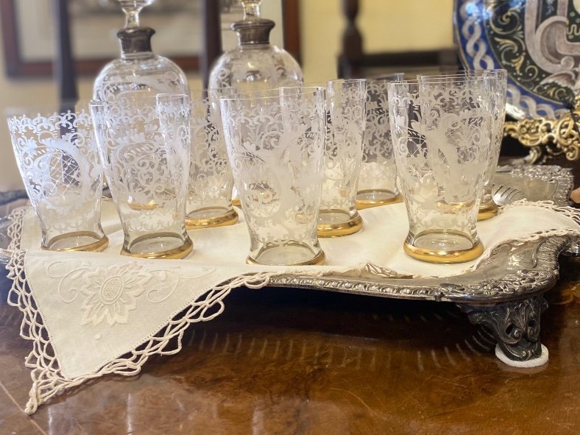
[request] Before I do anything, I need to know how wide the etched crystal tumbler seen at 440,165 is. Report lengths in cm.
[reply] 7 cm, roughly.
[request] How far do you reckon the scrolled tray foot seen at 514,329 is from the crystal decanter seen at 253,46? Report lengths in cm.
[reply] They're about 41 cm apart.
[request] What's the distance to the crystal decanter seen at 253,46 from the camera position? Report lengths in cm.
[reply] It's 97 cm away.
[request] What's the camera's distance to the etched crystal tumbler seen at 440,165? Report lengths in cm.
[reply] The etched crystal tumbler seen at 440,165 sits about 78 cm away.
[request] how wide the scrolled tray foot seen at 514,329 is? Report lengths in cm.
[reply] Maybe 6 cm.
[request] How much does the etched crystal tumbler seen at 440,165 measure along its longest side? Report lengths in cm.
[reply] It measures roughly 15 cm.
